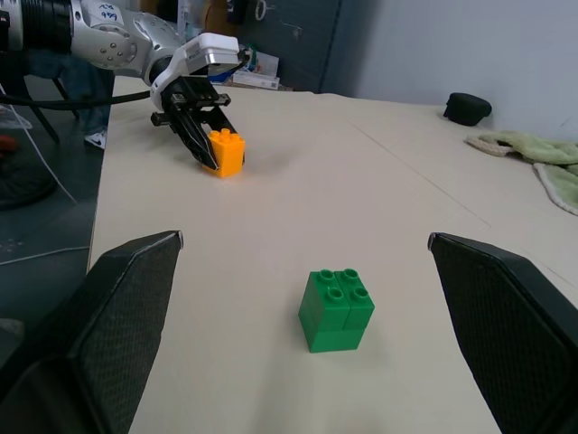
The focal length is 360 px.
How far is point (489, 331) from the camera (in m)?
0.073
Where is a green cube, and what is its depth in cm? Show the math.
Position in the image: (335, 311)
Edges: (333, 270), (339, 350)
Size in the image = sqrt((339 - 333)^2 + (350 - 270)^2) = 80 px
Physical size: about 4.7 cm
Distance = focal length * physical size / size in the image = 360 * 4.7 / 80 = 21.1 cm
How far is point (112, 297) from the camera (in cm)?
6.2
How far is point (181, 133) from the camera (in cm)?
36.9
